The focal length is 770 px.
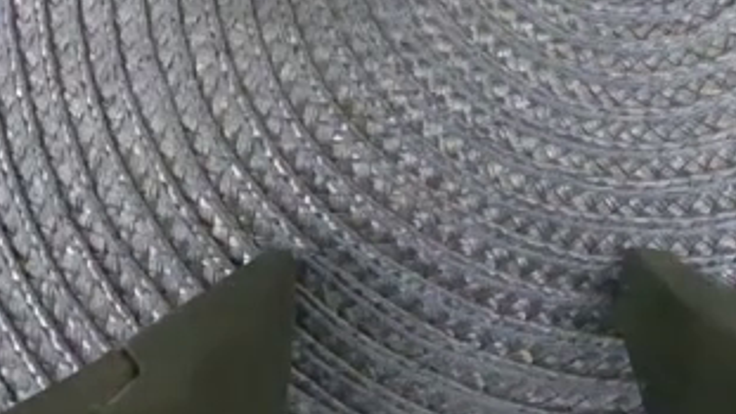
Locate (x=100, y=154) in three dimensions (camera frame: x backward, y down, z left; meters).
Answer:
(-0.110, -0.008, 0.038)

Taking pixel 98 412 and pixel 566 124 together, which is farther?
pixel 566 124

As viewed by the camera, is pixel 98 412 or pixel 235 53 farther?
pixel 235 53

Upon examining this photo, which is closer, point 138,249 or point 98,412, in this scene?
point 98,412

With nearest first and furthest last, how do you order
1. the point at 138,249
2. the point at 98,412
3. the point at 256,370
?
1. the point at 98,412
2. the point at 256,370
3. the point at 138,249

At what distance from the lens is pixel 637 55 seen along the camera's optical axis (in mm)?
104

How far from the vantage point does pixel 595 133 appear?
0.338 ft

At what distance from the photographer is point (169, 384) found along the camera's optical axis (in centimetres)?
6.9

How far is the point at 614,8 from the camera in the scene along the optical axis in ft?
0.34

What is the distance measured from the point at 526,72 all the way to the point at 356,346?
0.04m

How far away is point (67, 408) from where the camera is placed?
65 mm

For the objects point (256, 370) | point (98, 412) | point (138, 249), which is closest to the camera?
point (98, 412)

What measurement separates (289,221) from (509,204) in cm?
2.9

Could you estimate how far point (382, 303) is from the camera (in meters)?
0.10

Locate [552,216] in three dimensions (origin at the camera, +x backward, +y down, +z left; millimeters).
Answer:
(-102, 1, -25)

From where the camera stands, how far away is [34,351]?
10.9cm

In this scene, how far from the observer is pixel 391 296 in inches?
4.06

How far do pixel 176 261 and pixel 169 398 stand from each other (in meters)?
0.04

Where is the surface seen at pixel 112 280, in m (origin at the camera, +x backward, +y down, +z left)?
(-0.109, 0.010, 0.036)

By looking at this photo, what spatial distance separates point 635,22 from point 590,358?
0.151 ft

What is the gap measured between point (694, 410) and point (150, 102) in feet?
0.26

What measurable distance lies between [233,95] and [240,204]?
0.049ft

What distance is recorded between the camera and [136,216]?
108 millimetres
